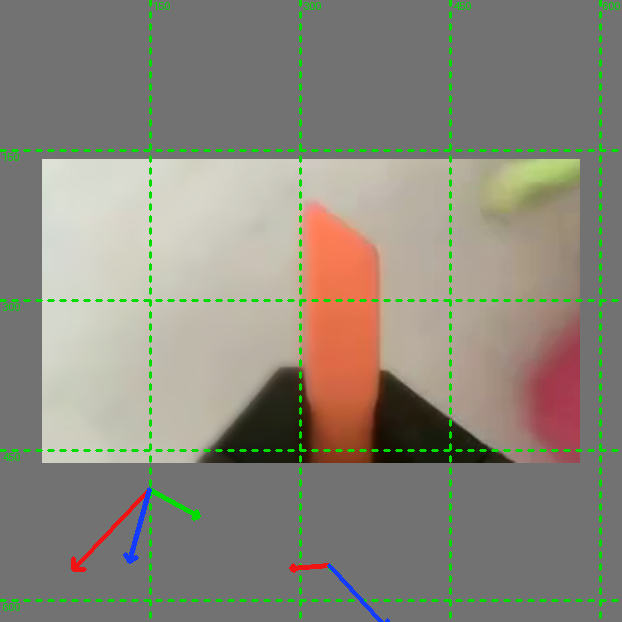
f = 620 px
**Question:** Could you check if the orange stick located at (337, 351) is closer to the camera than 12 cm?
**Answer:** Yes.

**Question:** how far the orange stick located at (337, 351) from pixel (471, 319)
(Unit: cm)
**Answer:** 14.8

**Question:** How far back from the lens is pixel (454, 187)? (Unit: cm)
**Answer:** 22.7

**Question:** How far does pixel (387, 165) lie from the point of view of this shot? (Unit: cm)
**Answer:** 22.1

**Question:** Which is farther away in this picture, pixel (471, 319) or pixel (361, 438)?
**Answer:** pixel (471, 319)

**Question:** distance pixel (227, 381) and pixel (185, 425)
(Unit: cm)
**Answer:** 2.1

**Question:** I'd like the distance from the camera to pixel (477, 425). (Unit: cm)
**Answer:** 23.5

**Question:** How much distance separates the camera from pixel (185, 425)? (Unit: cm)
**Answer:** 21.0

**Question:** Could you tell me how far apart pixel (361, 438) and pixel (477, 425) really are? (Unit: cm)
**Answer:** 15.4

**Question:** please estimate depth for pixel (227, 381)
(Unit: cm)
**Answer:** 21.2

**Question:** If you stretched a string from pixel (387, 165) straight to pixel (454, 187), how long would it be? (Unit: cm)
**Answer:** 2.6

